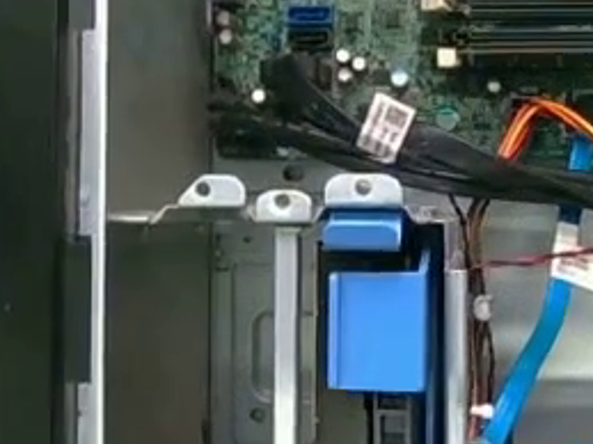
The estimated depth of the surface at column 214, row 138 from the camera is 13.5 in.
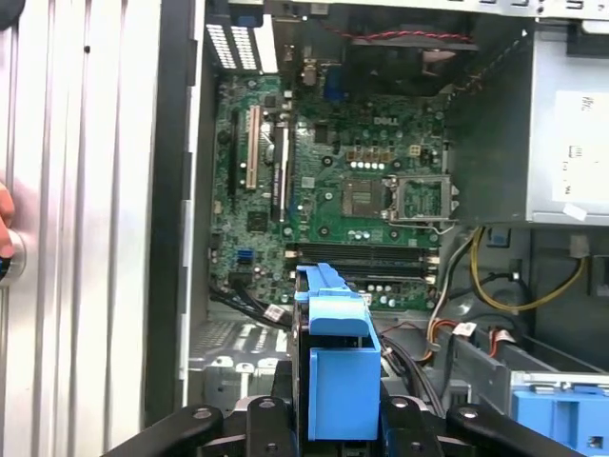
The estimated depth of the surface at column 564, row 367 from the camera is 11.6 in.
